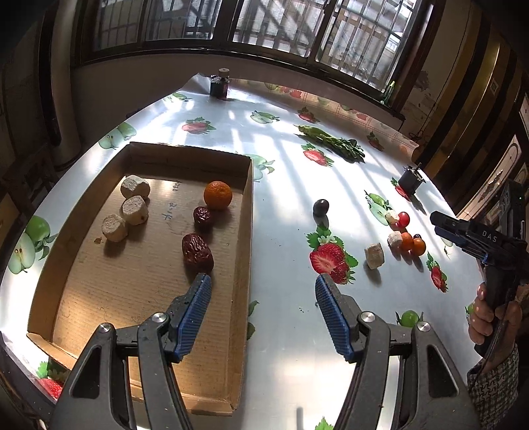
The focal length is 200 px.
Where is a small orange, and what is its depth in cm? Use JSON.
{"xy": [217, 193], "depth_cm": 22.9}
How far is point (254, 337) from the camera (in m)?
0.167
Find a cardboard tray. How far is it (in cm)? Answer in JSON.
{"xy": [109, 284], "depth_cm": 15.3}
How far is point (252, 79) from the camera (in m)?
1.019
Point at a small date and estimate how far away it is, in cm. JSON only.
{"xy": [195, 250], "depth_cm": 18.1}
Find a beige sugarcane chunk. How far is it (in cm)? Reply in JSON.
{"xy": [114, 227], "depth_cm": 17.1}
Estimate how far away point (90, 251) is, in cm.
16.5
